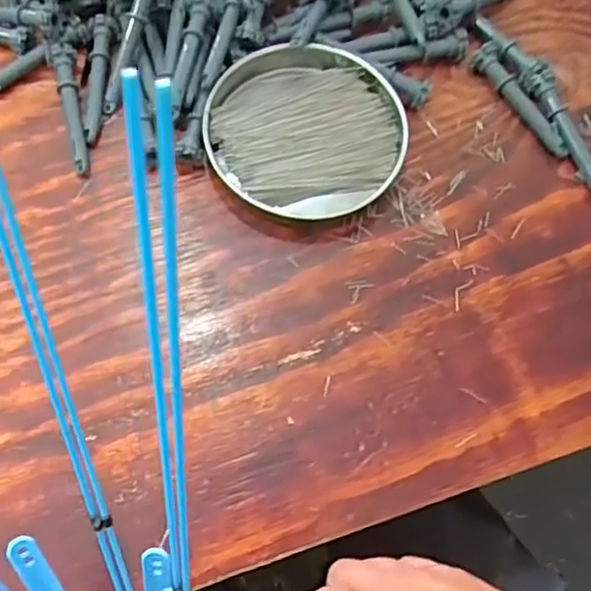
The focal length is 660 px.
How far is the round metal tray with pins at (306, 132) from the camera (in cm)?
44.8
